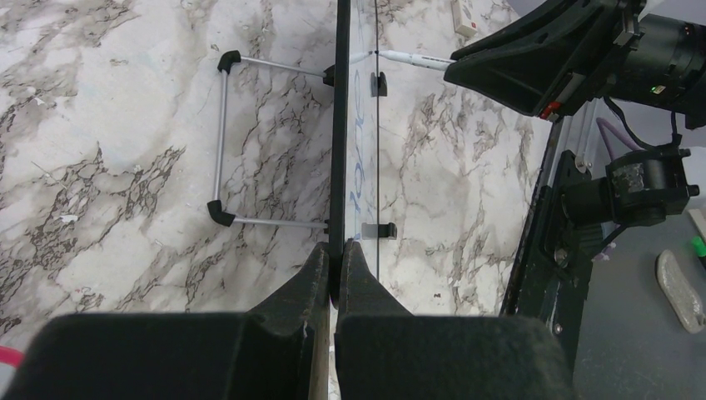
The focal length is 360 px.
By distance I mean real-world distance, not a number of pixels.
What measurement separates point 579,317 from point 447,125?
0.325 meters

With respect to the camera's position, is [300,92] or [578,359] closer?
[300,92]

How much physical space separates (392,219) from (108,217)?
24.8 cm

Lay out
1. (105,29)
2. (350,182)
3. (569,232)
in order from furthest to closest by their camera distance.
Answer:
1. (569,232)
2. (105,29)
3. (350,182)

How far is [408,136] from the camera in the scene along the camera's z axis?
1.375 ft

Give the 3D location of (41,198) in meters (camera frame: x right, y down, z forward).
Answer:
(-0.211, -0.004, 0.239)

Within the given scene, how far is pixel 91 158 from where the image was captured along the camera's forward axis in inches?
10.15

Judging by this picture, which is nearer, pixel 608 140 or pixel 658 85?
pixel 658 85

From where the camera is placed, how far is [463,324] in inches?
1.35

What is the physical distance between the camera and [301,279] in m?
0.101

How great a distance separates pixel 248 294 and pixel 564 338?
0.413 meters

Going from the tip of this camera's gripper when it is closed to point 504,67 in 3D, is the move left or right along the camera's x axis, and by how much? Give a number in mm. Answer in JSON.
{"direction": "right", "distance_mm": 122}

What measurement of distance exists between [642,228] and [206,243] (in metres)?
0.738

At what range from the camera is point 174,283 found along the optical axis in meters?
0.266

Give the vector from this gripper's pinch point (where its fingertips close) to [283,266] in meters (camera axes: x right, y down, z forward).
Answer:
(-0.056, 0.034, 0.161)

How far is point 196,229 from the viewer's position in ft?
0.927

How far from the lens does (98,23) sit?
0.281 metres

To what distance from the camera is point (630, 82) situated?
24.8 cm

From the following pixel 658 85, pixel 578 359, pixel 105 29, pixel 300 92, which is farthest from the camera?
pixel 578 359

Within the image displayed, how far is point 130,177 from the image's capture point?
0.268m

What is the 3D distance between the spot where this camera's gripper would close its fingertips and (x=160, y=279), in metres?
0.181

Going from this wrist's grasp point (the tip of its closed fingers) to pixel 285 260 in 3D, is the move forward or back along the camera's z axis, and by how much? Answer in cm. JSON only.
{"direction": "forward", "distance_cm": 16.3}

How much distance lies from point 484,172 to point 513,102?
18.4 centimetres

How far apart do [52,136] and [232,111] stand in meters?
0.129

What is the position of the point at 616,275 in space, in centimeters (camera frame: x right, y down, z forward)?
(41.6, 11.4, 57.1)

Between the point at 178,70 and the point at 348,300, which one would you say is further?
the point at 178,70

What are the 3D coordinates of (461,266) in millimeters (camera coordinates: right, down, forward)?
(121, 71, 414)
